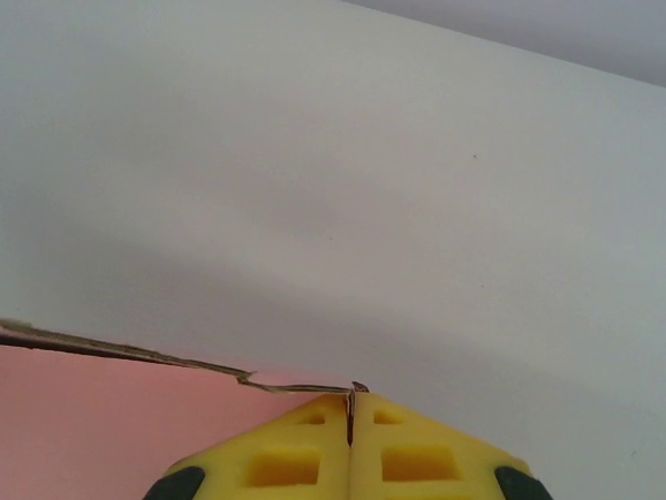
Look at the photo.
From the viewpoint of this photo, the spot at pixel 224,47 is sixteen inches away.
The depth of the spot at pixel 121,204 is eleven inches.
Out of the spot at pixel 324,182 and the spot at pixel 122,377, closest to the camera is the spot at pixel 122,377.
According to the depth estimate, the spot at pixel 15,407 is eight inches from the camera.
